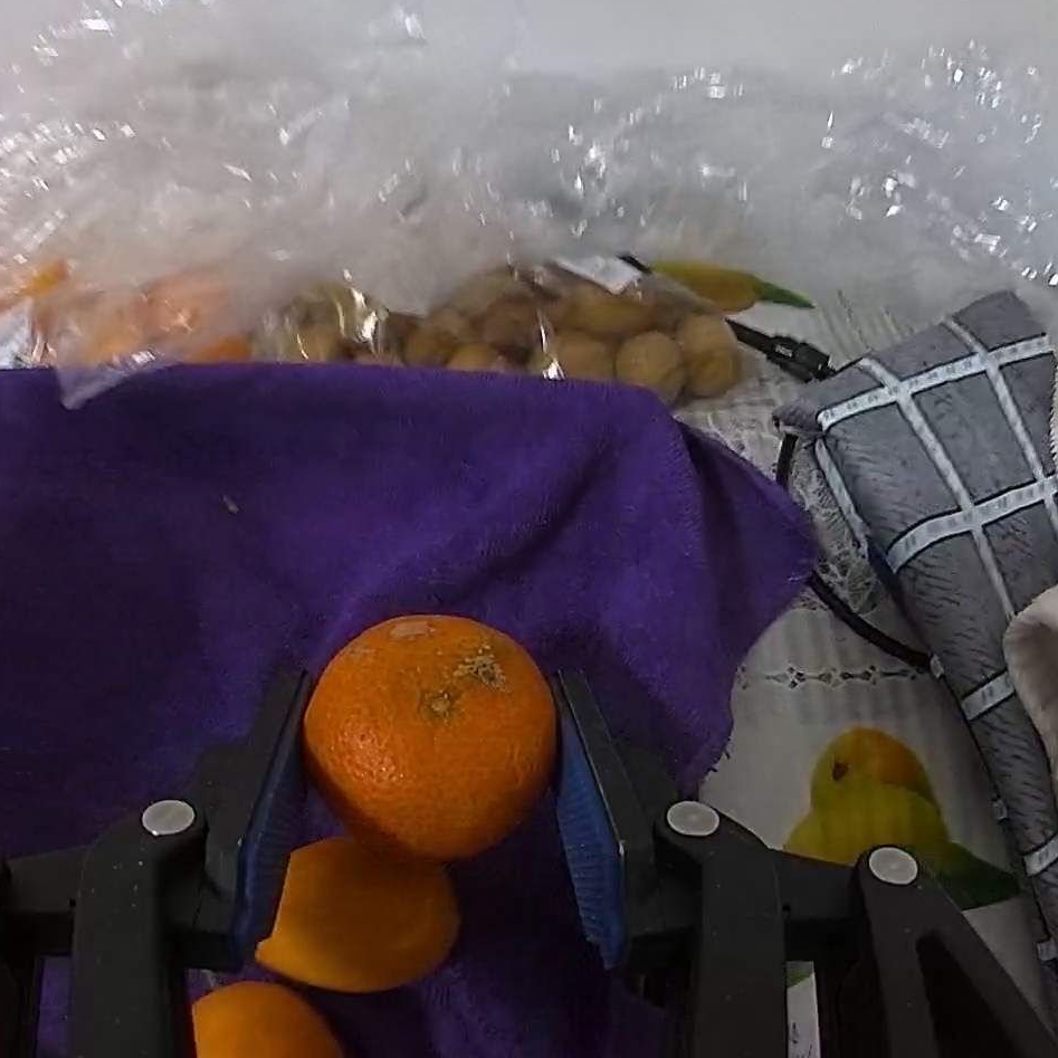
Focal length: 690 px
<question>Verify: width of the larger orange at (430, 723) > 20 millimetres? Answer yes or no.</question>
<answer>yes</answer>
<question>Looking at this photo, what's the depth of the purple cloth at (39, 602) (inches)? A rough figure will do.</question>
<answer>7 inches</answer>
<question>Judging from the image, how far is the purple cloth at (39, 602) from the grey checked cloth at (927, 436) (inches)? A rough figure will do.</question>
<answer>10 inches</answer>
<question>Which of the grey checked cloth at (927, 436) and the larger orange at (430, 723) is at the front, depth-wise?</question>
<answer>the larger orange</answer>
